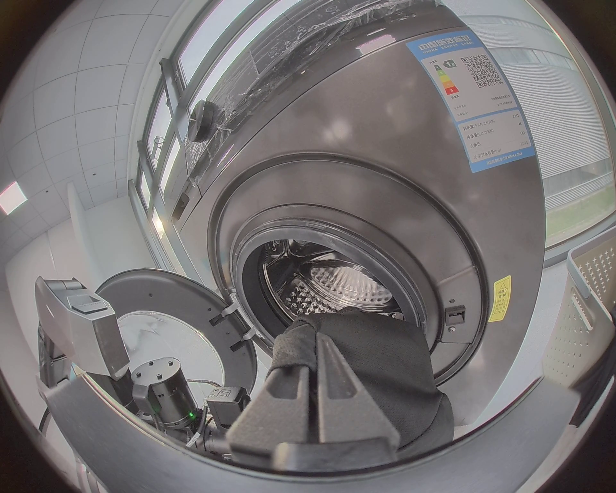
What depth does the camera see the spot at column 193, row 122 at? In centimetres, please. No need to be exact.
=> roughly 17 cm
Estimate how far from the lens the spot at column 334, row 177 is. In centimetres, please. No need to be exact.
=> roughly 14 cm
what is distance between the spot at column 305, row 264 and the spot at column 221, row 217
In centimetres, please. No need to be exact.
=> roughly 40 cm
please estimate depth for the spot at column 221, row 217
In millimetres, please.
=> roughly 246 mm
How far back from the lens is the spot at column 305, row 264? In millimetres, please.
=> roughly 606 mm
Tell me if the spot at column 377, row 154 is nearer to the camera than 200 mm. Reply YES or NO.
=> YES
